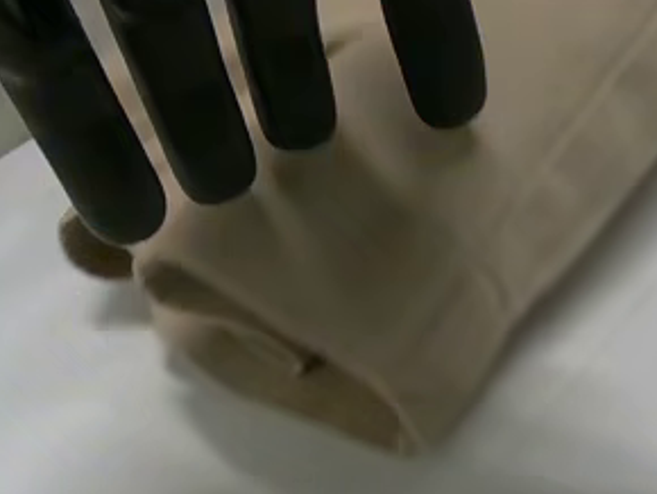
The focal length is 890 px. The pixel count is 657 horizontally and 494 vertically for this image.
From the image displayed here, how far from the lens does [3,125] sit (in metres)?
0.644

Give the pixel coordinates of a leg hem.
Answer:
(399, 320)

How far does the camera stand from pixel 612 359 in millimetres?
303

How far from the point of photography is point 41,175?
23.38 inches

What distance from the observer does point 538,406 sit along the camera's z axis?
0.294m

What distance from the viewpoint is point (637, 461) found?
0.864ft

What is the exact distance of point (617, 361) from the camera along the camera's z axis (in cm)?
30.1

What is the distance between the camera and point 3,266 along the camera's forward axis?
0.499m

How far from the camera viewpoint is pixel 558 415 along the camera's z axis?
287 mm
